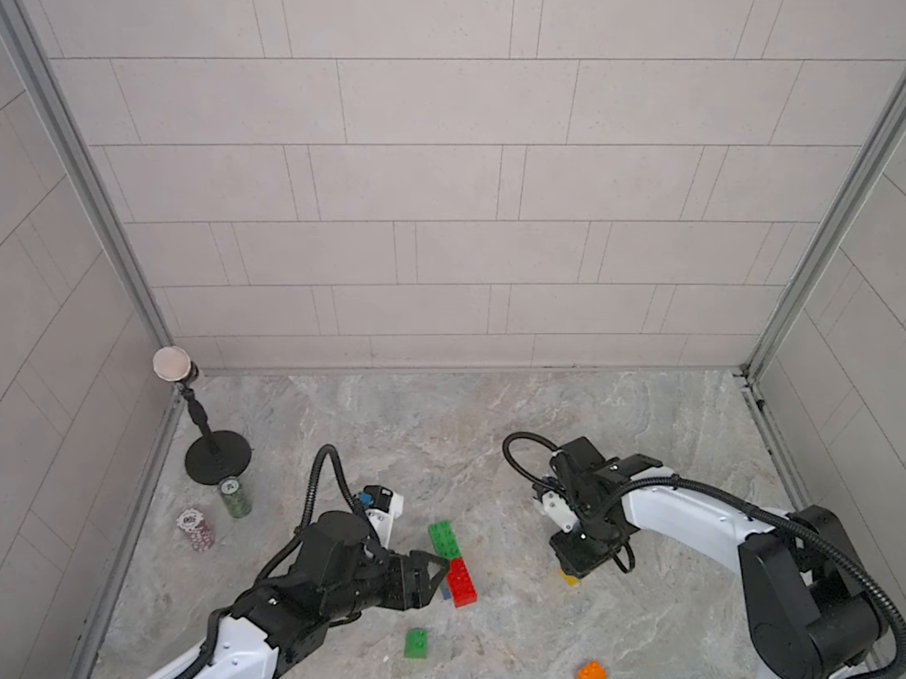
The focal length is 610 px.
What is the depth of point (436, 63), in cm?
82.3
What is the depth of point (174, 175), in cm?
93.6
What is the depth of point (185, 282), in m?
1.083
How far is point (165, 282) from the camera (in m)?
1.086
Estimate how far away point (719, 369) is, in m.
1.215
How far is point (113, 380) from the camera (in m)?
1.024
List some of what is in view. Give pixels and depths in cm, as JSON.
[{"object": "small green lego brick", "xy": [415, 644], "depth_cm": 84.8}, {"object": "pink white small cup", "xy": [200, 534], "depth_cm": 92.0}, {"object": "black microphone stand", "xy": [217, 458], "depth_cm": 104.8}, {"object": "orange square lego brick", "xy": [593, 678], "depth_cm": 82.3}, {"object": "green can", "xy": [233, 492], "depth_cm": 95.2}]
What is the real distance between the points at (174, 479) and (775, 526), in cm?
91.1
